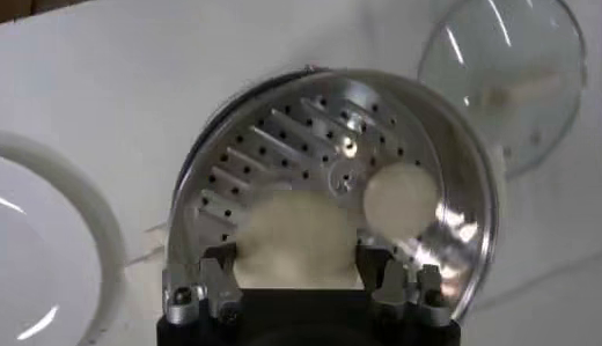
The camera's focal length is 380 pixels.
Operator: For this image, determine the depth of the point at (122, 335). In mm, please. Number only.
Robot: 513
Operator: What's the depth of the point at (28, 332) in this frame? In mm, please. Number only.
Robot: 468
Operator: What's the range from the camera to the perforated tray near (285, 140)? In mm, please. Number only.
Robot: 360
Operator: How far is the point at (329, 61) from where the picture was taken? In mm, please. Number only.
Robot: 503
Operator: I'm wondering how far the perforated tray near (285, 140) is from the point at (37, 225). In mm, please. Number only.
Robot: 331
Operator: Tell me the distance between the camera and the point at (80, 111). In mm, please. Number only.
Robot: 434
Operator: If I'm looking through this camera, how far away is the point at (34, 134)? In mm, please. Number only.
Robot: 426
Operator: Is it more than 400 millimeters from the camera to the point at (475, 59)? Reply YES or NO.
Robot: YES
